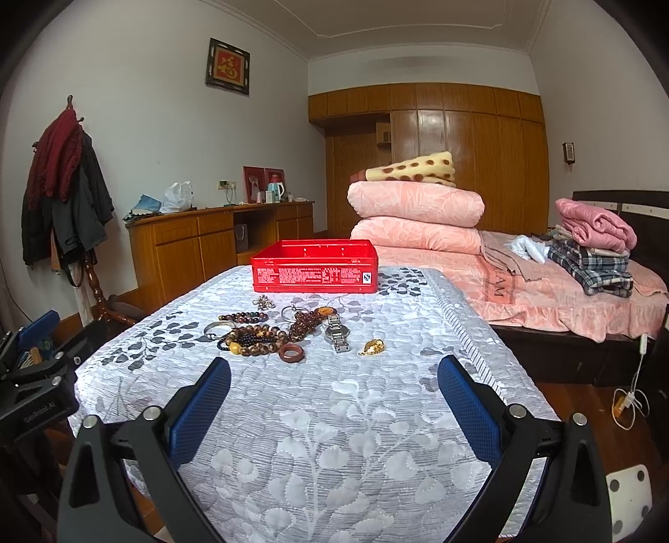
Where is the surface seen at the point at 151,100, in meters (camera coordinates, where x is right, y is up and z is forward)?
(-1.554, 1.568, 1.331)

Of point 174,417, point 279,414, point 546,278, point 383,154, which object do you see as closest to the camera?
point 174,417

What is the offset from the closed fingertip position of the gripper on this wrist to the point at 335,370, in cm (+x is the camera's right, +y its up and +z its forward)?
(0.0, -5.5, 13.4)

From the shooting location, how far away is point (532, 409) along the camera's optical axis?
16.5 cm

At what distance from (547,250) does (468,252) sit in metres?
0.562

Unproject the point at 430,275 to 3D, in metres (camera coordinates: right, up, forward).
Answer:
(0.229, 0.021, 0.583)

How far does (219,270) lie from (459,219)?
1754mm

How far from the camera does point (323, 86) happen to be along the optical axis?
3.323 metres

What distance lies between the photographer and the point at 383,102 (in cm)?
306.4

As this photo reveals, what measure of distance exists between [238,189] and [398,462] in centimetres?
291.4

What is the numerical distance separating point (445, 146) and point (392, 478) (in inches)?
148.54

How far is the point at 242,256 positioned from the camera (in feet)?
7.054

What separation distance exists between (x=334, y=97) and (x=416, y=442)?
14.555 ft

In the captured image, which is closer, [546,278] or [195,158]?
[546,278]

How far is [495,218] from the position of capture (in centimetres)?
294.2

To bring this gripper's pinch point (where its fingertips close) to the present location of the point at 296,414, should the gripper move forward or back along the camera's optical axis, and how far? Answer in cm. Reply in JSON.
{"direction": "forward", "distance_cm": 7.0}

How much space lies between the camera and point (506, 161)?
2.616 meters

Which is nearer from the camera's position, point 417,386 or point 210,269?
point 417,386

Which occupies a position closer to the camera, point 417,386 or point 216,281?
point 417,386

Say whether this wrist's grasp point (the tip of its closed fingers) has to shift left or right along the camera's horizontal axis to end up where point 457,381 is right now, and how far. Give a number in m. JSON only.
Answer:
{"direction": "right", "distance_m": 0.046}

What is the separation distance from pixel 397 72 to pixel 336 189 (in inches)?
92.68

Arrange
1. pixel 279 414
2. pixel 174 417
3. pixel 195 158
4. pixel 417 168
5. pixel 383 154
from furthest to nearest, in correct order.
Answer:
pixel 383 154 → pixel 195 158 → pixel 417 168 → pixel 279 414 → pixel 174 417

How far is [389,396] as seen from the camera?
21.9cm

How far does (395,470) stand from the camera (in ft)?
0.466

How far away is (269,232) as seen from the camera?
8.540 feet

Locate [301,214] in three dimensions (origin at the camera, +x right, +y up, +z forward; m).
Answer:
(-0.396, 0.844, 3.011)

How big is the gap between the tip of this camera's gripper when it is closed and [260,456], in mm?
110
